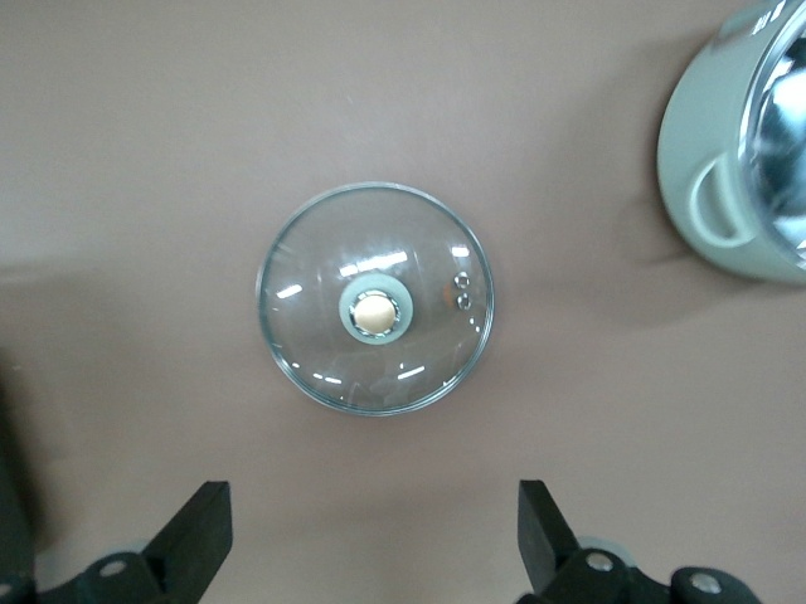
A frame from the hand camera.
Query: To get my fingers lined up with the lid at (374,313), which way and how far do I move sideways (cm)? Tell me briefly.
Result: 2.0 cm to the left.
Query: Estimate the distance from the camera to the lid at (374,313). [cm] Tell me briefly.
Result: 45.7 cm.
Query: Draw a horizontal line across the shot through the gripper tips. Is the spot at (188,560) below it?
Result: Yes.
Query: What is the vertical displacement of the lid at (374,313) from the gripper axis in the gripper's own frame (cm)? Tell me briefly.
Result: 3.0 cm up relative to the gripper axis.
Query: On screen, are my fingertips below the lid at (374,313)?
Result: Yes.
